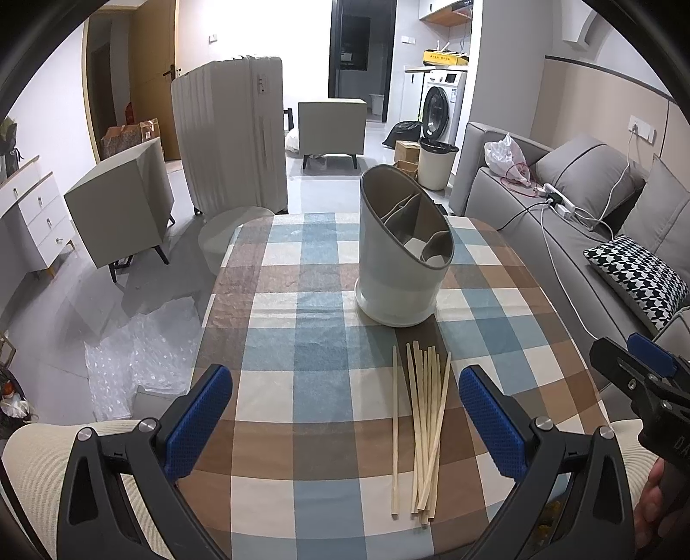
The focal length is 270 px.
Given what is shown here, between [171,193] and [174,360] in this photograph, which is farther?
[171,193]

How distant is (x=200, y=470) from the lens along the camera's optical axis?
0.646ft

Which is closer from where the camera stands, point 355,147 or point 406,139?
point 355,147

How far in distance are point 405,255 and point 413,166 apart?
5.113 ft

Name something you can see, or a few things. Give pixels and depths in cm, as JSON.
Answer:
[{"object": "utensil holder", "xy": [401, 259], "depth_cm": 25.5}, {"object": "checked worktop", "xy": [302, 366], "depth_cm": 29.6}]

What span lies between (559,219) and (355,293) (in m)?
0.79

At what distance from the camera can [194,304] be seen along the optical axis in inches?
30.28

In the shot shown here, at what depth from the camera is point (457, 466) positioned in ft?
0.70

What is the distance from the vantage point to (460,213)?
1.16m

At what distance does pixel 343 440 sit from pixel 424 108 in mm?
2345

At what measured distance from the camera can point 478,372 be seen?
0.314 feet

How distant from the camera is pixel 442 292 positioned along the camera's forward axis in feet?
1.28

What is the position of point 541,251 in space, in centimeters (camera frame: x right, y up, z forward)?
(58.7, 12.7, 62.5)

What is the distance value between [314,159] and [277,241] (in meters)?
1.62

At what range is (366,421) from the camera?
9.99 inches

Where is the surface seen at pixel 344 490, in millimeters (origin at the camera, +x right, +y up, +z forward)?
(1, -185, 202)

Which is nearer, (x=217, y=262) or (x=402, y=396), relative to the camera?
(x=402, y=396)

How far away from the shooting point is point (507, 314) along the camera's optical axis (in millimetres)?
365
